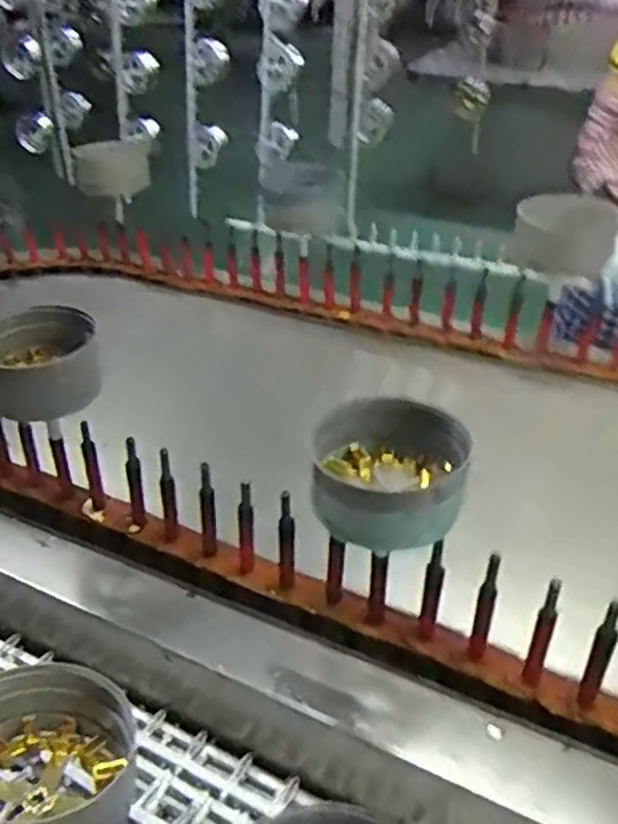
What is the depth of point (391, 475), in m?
0.625
